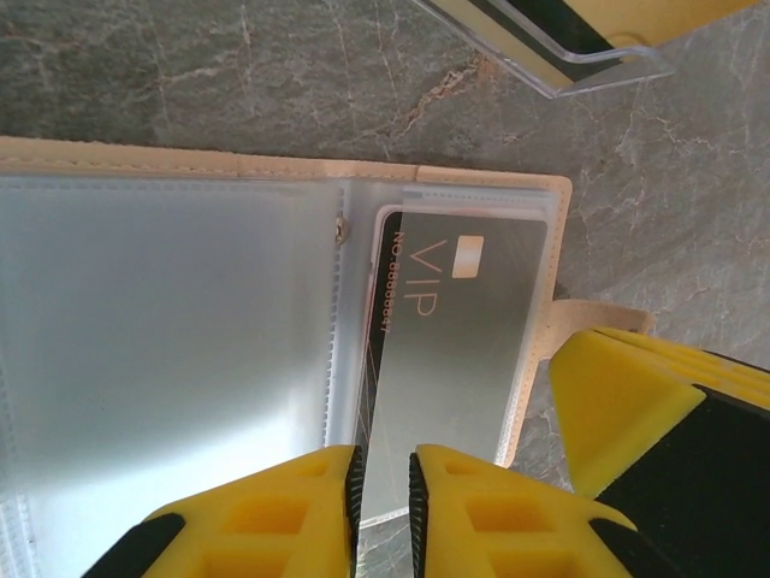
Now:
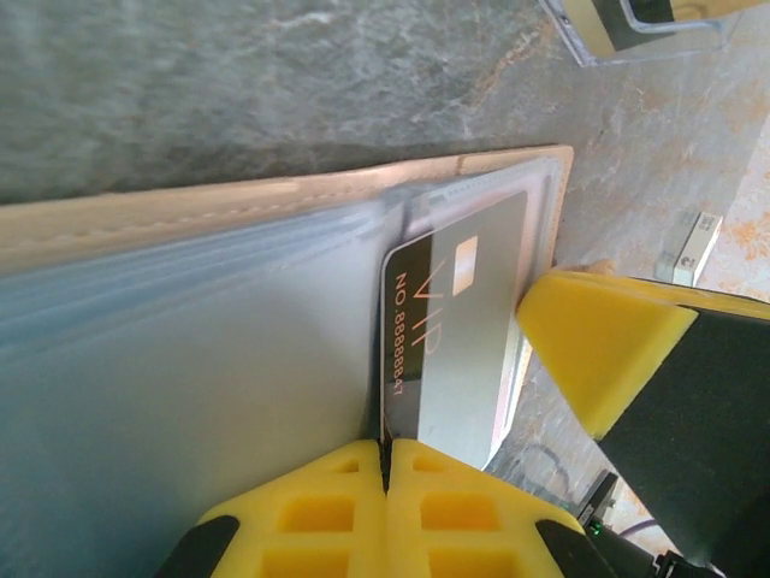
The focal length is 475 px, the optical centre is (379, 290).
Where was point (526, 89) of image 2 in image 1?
[467, 120]
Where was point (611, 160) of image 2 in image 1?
[629, 191]
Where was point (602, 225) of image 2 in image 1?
[630, 260]
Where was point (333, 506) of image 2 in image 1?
moved
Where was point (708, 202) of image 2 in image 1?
out of view
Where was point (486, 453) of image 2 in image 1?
hidden
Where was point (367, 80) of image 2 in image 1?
[261, 115]
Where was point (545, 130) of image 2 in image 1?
[505, 158]
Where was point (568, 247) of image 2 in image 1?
[572, 278]
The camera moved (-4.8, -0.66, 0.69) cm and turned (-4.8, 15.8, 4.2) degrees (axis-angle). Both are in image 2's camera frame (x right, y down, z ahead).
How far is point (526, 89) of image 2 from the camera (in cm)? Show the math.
Same point in image 1: (467, 120)
Lens distortion: small
Without the rotation = (467, 120) rotated by (4.8, -15.8, -4.2) degrees = (321, 74)
Parallax in x = 321 - 526 = -205 px
Pixels from centre = 321 - 379 = -58 px
Depth = (focal length · move right - pixels from centre · move ahead) / parallax = (475 · (-4.8) - (-58) · 0.69) / (-205) = (-2280 - (-40.02)) / (-205) = -2239.98 / (-205) = 10.9 cm
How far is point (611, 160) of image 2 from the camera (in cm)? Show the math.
Same point in image 1: (629, 191)
Lens distortion: small
Without the rotation = (629, 191) rotated by (4.8, -15.8, -4.2) degrees = (475, 148)
Parallax in x = 475 - 611 = -136 px
Pixels from centre = 475 - 379 = 96 px
Depth = (focal length · move right - pixels from centre · move ahead) / parallax = (475 · (-4.8) - 96 · 0.69) / (-136) = (-2280 - 66.24) / (-136) = -2346.24 / (-136) = 17.3 cm
